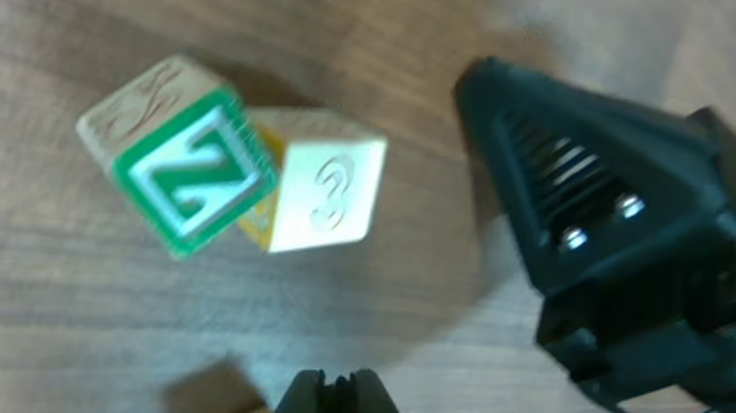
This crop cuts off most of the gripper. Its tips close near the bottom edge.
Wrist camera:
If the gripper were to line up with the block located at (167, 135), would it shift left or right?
Left, that's it.
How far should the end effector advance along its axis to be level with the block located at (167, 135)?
Approximately 41 mm.
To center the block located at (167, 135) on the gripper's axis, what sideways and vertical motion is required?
Shift 35 mm left and 30 mm up.
